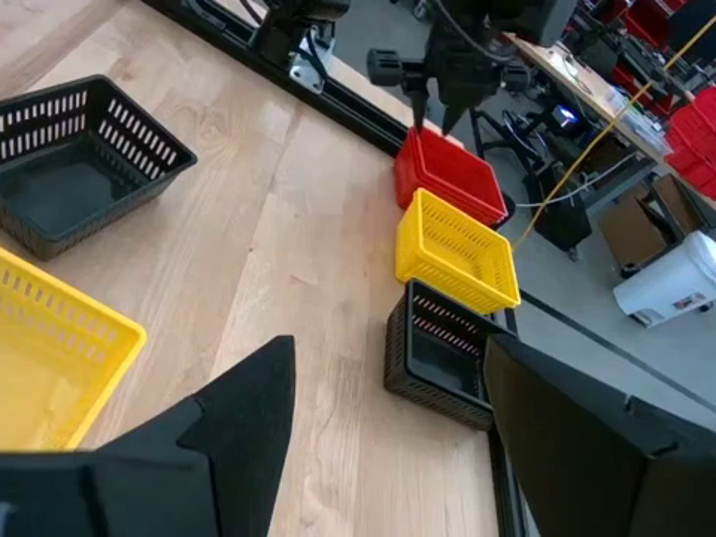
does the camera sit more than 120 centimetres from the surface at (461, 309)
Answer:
no
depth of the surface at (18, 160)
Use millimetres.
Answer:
367
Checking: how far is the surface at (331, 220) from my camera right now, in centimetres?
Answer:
55.6
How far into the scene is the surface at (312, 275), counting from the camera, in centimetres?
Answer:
48.9
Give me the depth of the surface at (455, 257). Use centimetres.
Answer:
64.4
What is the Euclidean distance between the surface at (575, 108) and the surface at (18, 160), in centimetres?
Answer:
384.9
